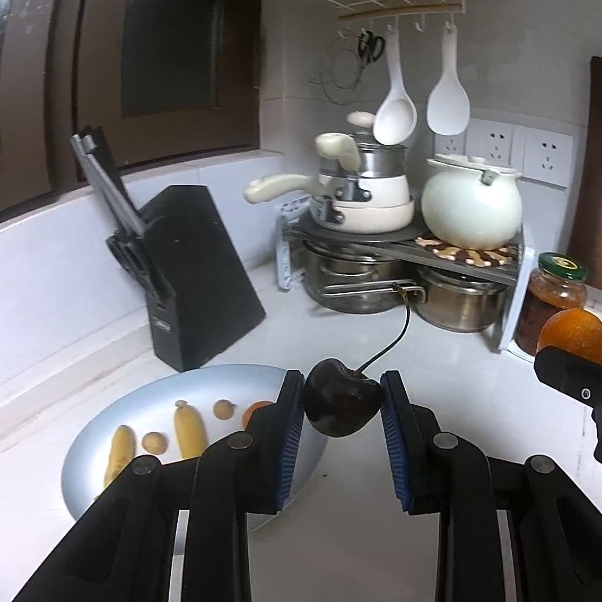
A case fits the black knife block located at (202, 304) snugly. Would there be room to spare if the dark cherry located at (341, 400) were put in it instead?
yes
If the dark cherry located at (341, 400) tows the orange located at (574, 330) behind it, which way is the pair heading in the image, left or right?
left
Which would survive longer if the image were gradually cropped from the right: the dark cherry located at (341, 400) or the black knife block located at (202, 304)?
the black knife block
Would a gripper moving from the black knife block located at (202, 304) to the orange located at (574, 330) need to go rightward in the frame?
yes
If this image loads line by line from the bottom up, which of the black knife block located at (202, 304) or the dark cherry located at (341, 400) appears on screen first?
the dark cherry
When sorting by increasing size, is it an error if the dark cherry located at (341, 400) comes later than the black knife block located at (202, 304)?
yes
